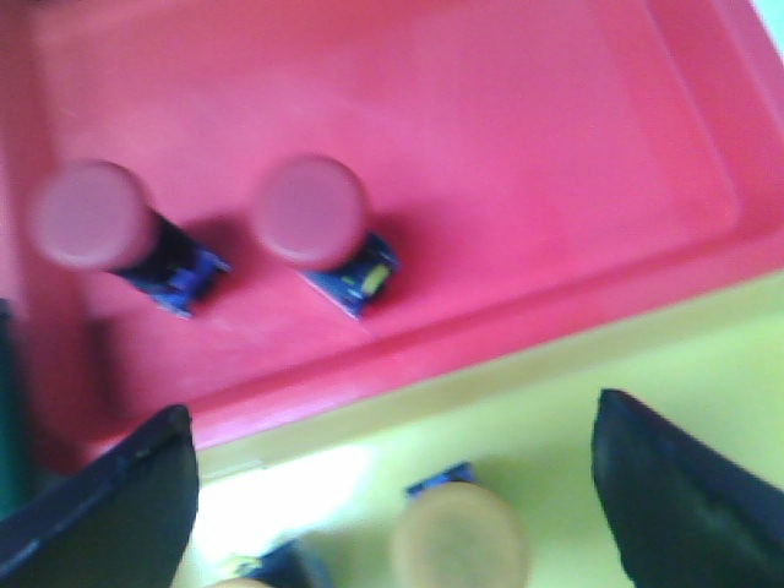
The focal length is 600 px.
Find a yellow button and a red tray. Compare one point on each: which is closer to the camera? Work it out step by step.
Yellow button: at (458, 538), depth ~ 16.6 cm
Red tray: at (570, 162), depth ~ 26.6 cm
Comparison: 16.6 < 26.6
Closer: yellow button
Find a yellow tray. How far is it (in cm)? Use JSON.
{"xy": [325, 478], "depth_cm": 24.5}
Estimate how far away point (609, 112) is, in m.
0.269
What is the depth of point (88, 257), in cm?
19.0
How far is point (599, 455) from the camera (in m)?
0.113
